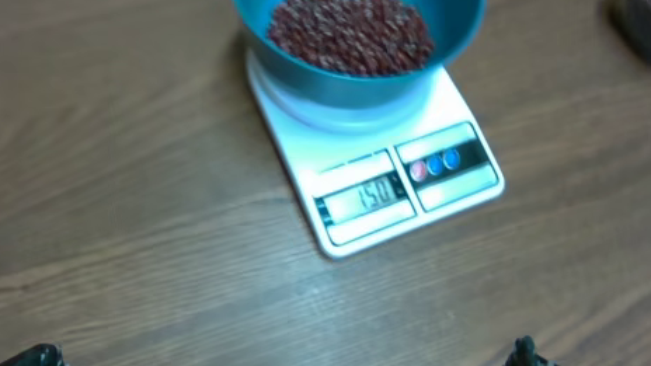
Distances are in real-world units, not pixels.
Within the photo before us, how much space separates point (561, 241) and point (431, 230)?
10.3 centimetres

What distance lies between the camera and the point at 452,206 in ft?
1.135

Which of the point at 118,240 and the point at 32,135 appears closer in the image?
the point at 118,240

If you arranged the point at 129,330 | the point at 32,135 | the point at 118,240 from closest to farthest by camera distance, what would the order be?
the point at 129,330
the point at 118,240
the point at 32,135

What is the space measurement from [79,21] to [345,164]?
10.45 inches

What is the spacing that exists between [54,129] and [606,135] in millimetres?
457

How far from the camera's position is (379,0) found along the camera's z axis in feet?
1.198

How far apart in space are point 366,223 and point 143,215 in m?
0.163

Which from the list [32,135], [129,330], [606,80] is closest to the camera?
[129,330]

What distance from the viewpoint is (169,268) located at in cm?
31.2

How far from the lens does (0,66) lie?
0.359 m

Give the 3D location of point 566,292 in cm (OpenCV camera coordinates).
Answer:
(17.8, 8.2, 34.6)

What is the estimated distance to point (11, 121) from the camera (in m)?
0.341

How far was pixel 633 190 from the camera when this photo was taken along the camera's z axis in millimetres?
390

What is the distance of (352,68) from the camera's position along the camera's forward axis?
33.1cm

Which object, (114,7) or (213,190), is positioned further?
(114,7)

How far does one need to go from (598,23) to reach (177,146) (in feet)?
1.345

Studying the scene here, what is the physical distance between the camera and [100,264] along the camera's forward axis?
1.005 ft

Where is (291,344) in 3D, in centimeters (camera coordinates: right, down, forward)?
(-2.4, 11.0, 30.3)

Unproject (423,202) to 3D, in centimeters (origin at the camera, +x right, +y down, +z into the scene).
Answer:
(7.1, 1.5, 34.3)

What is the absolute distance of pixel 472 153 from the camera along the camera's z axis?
36.1 centimetres

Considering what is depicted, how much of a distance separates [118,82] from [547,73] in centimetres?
37.4

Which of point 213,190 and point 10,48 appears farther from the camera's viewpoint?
point 10,48
